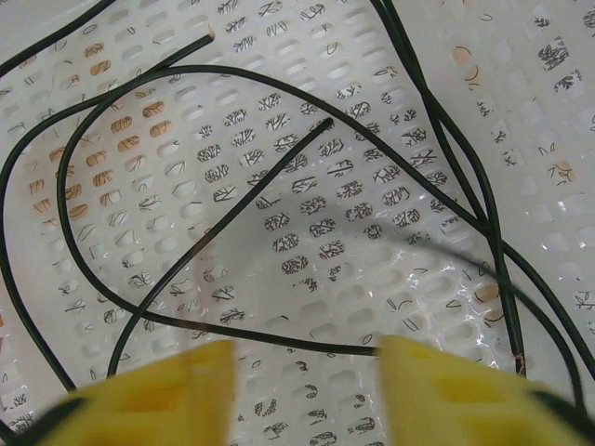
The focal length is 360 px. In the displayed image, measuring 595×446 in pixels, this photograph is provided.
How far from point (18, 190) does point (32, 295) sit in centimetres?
4.7

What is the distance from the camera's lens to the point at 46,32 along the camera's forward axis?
0.531ft

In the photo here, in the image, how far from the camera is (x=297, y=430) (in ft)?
0.461

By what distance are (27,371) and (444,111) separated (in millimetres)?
194

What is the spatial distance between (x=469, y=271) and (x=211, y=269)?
101 mm

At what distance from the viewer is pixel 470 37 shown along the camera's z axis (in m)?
0.126

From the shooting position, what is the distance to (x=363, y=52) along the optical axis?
14.6 centimetres

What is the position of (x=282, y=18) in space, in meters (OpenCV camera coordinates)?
(-0.008, -0.086, 0.151)

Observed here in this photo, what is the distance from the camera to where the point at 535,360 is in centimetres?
13.1

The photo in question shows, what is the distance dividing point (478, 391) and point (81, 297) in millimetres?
153

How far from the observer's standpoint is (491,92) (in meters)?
0.123

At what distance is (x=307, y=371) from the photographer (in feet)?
0.464

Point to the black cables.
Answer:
(257, 190)

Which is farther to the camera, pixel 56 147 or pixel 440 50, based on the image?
pixel 56 147

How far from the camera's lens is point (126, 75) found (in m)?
0.157

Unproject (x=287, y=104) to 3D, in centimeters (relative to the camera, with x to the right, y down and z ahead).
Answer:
(-0.5, -4.9, 14.8)
